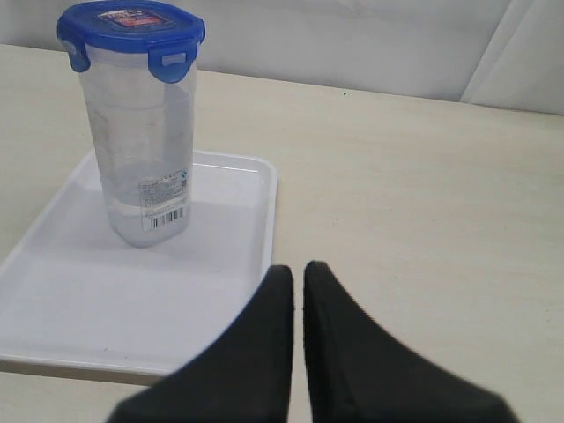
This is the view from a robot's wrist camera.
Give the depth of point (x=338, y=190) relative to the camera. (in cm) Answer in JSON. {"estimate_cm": 49.6}
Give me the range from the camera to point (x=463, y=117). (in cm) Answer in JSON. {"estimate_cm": 72.7}
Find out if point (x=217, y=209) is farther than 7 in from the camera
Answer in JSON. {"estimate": true}
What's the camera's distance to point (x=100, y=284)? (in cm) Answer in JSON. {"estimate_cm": 34.6}
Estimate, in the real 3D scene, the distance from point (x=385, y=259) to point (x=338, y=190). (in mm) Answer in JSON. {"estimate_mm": 110}
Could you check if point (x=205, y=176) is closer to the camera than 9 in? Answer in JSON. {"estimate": false}
